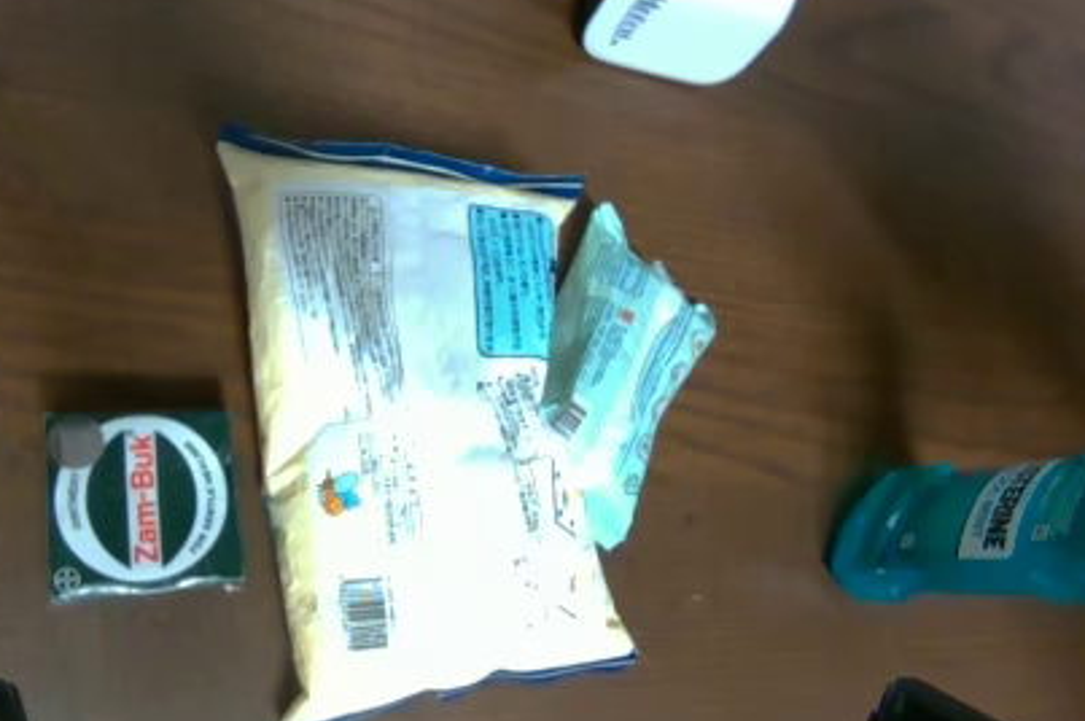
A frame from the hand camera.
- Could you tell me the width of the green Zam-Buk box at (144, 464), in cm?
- Approximately 5.9 centimeters.
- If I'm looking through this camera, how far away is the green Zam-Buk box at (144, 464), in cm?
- The camera is 29.4 centimeters from the green Zam-Buk box at (144, 464).
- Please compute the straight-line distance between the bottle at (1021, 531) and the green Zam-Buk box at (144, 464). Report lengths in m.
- My estimate is 0.326 meters.
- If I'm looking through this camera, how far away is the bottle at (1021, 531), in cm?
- Approximately 33.3 centimeters.
